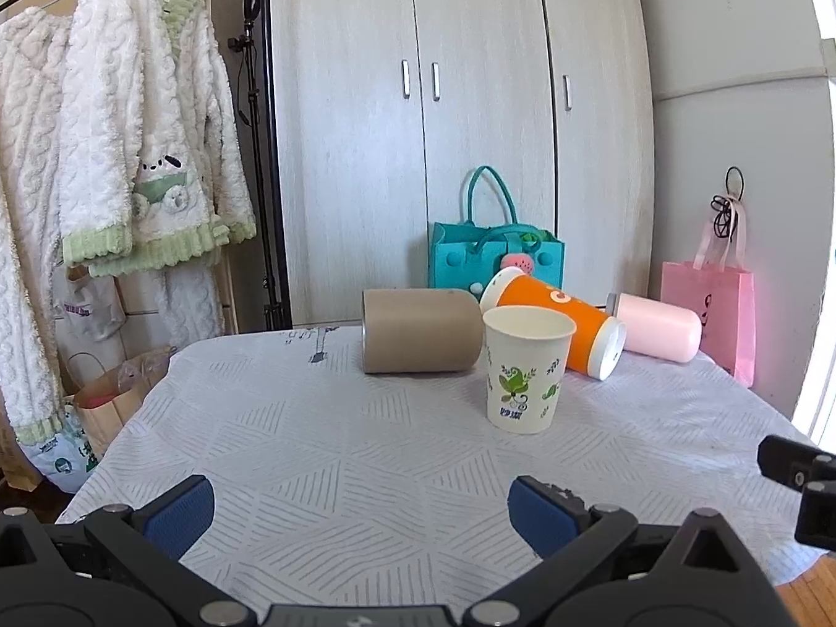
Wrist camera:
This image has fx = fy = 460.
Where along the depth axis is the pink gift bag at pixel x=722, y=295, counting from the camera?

78.0 cm.

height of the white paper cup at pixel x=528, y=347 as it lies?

7.8 cm.

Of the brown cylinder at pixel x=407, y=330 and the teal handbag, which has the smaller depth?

The brown cylinder.

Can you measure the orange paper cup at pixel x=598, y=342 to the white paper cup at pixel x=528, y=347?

13.3 cm.

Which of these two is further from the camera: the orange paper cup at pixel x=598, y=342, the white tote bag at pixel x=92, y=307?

The white tote bag.

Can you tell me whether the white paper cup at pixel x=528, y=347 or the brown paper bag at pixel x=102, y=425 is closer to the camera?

The white paper cup.

